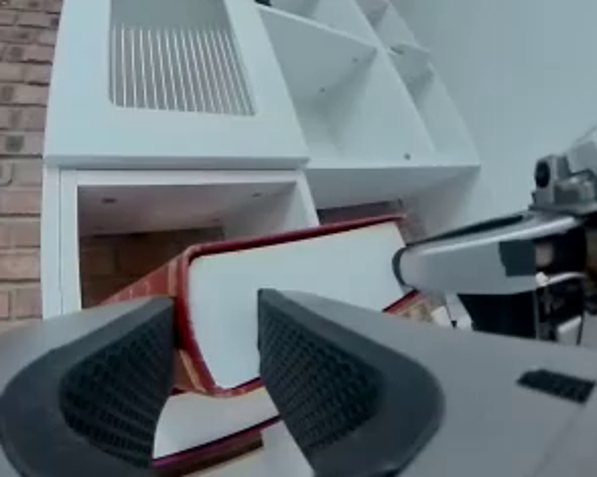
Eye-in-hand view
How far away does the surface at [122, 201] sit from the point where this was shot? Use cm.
29.1
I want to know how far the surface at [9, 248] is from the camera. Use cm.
37.2
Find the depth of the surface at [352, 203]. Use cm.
79.2
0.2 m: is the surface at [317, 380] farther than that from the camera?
no
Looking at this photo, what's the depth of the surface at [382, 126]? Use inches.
28.2
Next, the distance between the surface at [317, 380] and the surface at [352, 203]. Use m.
0.717
